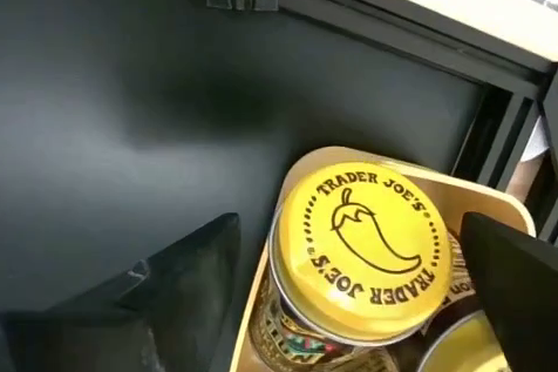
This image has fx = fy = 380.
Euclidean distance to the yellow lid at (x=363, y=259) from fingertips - 0.7 in.
